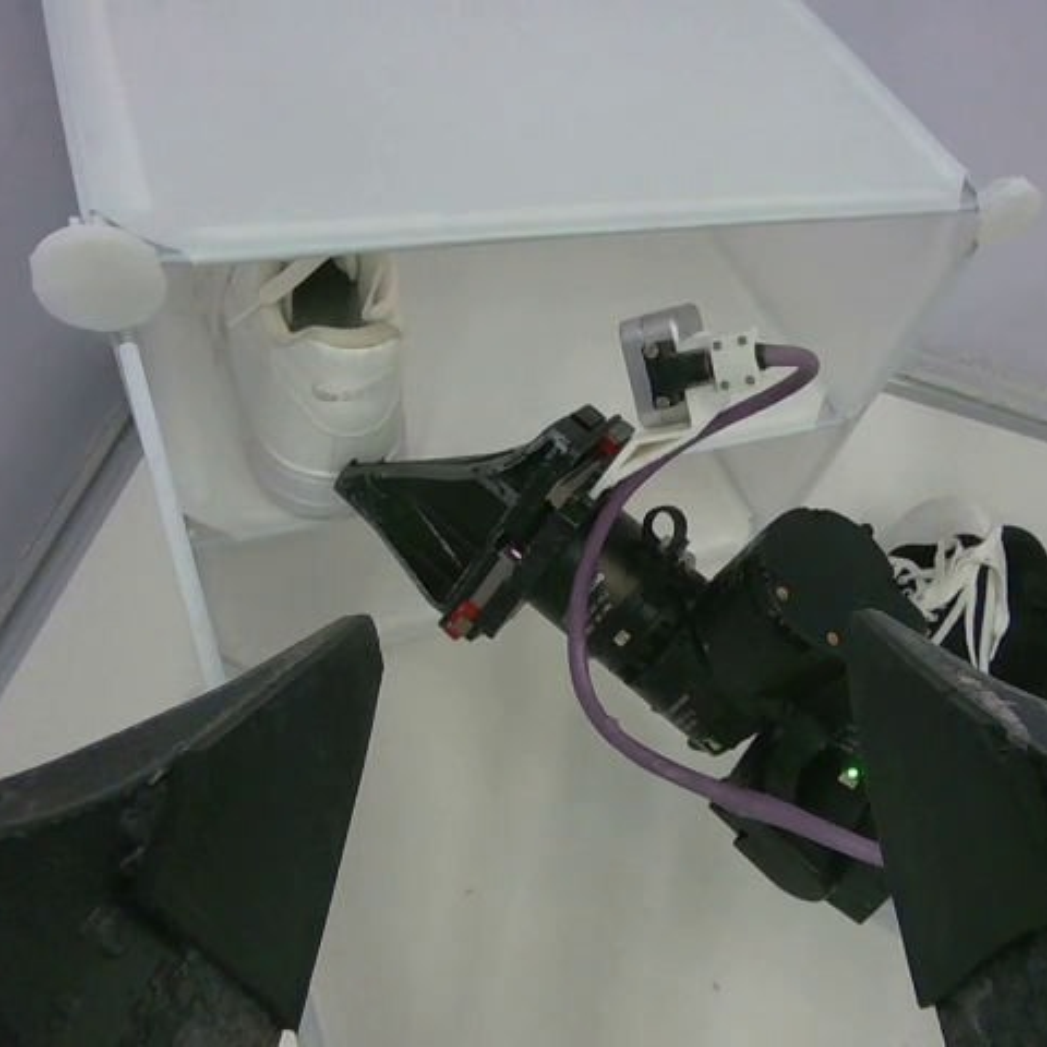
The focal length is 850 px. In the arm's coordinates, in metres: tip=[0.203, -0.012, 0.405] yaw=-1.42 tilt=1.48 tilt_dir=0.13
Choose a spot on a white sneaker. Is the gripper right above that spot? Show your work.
White sneaker: pixel (339, 391)
Where the gripper would land: (434, 950)
Error right in the picture ≈ -0.078 m
Error up in the picture ≈ 0.177 m
Picture right, in the arm's axes = (cos(yaw), sin(yaw)) = (cos(-1.42), sin(-1.42)) = (0.150, -0.989)
Picture up, in the arm's axes = (-sin(yaw), cos(yaw)) = (0.989, 0.150)
Move = error right * picture right + error up * picture up = -0.078 * (0.150, -0.989) + 0.177 * (0.989, 0.150) = (0.163, 0.104) m
New position = tip + move = (0.203, -0.012) + (0.163, 0.104) = (0.366, 0.092) m
Distance to move = sqrt(0.163^2 + 0.104^2) = 0.193 m
Lined up (within 0.02 m)? 0.193 >= 0.02, so no
